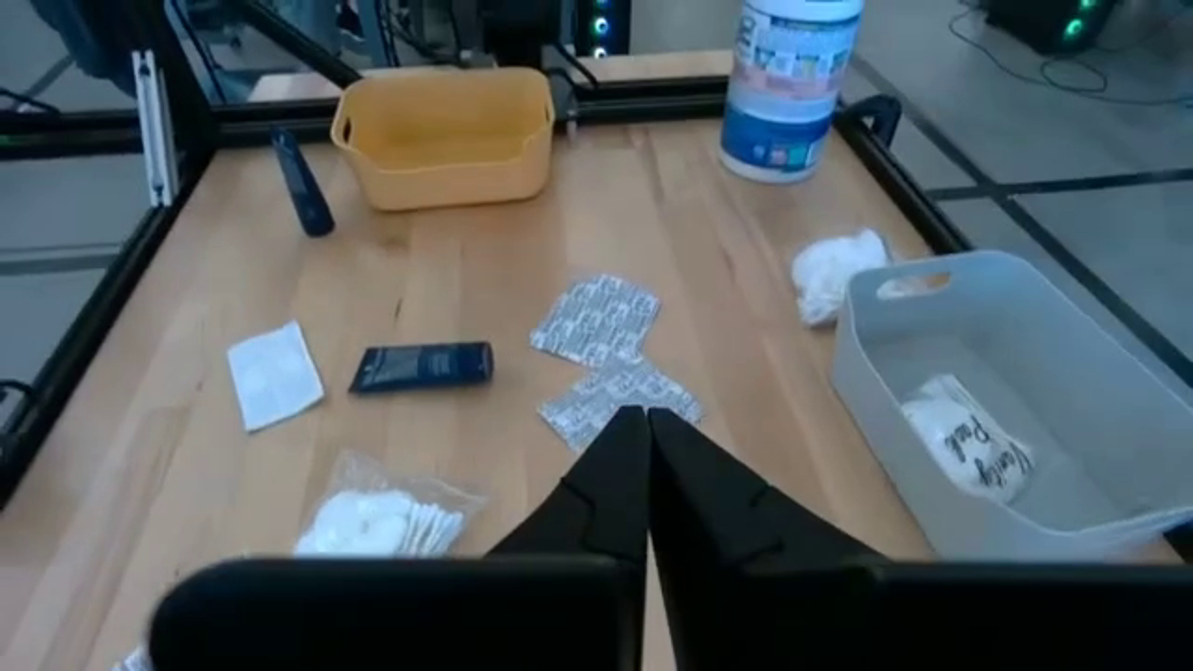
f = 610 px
Q: The white lumpy packet at [983, 457] would vanish from the frame earliest under a pan in which direction, left or right? Return JSON.
A: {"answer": "left"}
Q: If a visual-servo error is the white lumpy packet at [983, 457]'s pixel position minus the white printed packet at [593, 327]'s, does the x part of that error point right or left? Return JSON.
A: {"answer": "right"}
